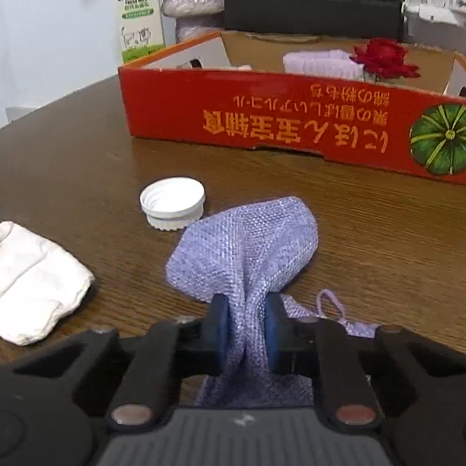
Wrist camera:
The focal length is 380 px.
Taking the white lid located at (172, 202) as reference, the crumpled white cloth bag located at (14, 283) appears on the left side in the photo.
toward the shallow red cardboard box located at (296, 130), the camera-relative depth direction for the purple woven pouch located at (250, 238): farther
Left/right direction to push the shallow red cardboard box located at (296, 130) to the crumpled white cloth bag located at (14, 283): left.
Carrying the purple woven pouch located at (250, 238) to the crumpled white cloth bag located at (14, 283) means a horizontal move to the left in the frame.
toward the shallow red cardboard box located at (296, 130), the camera-relative depth direction for the crumpled white cloth bag located at (14, 283): farther
Considering only the image's vertical axis, the way the crumpled white cloth bag located at (14, 283) lies from the shallow red cardboard box located at (296, 130) is down.
